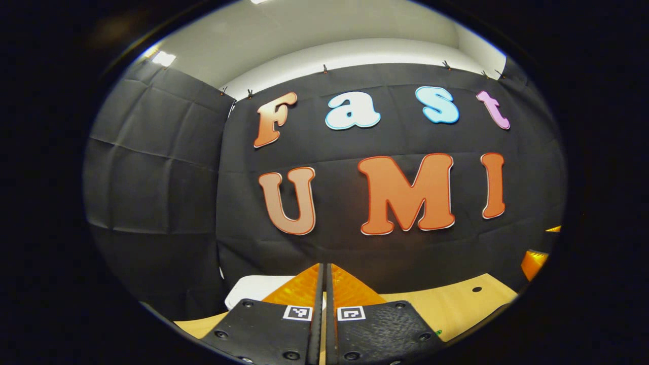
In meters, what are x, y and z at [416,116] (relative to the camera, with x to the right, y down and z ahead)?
(0.387, -0.327, 0.549)

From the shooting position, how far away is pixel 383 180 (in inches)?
22.58

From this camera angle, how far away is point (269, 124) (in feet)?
2.73

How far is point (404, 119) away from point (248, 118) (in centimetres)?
93.1

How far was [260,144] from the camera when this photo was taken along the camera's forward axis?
2.725ft

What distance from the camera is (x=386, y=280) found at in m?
0.55

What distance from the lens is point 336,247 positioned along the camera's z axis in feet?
2.10

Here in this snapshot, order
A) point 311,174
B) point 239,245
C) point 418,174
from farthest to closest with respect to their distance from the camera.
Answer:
point 239,245, point 311,174, point 418,174

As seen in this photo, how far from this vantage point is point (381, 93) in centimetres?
62.8

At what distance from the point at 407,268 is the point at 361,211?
0.35 m

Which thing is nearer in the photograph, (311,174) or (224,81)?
(311,174)

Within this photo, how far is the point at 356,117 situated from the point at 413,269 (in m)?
0.79

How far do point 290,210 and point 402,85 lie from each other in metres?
0.88

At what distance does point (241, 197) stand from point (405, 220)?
2.649ft

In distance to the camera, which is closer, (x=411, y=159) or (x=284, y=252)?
(x=411, y=159)

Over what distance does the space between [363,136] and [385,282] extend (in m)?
0.72

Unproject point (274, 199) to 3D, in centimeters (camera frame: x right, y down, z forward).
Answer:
(-24.3, 8.4, 75.3)

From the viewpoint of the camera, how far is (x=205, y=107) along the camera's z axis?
715mm

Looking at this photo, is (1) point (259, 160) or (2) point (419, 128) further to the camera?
(1) point (259, 160)

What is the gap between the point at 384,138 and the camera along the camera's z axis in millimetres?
599

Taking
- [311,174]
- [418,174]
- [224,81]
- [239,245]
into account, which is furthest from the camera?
[224,81]

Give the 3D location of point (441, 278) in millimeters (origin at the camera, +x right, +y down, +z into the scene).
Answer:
(523, 472, 460)

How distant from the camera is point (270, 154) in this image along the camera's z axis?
31.41 inches
